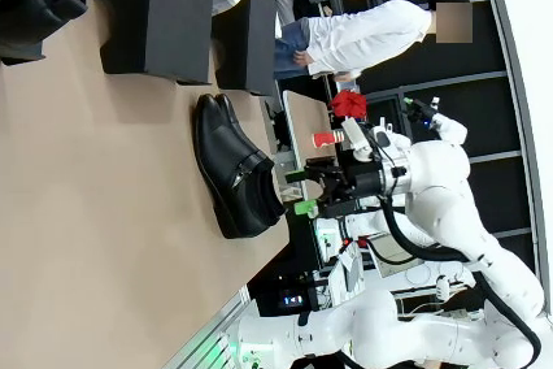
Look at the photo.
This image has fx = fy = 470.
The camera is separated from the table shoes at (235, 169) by 80.2 centimeters.
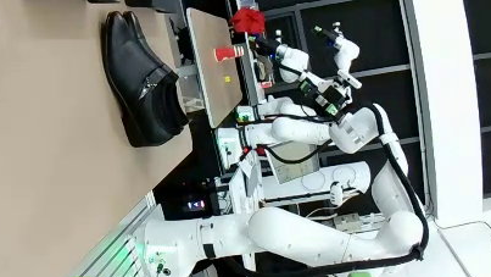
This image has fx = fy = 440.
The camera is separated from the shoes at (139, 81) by 80.1 centimeters.
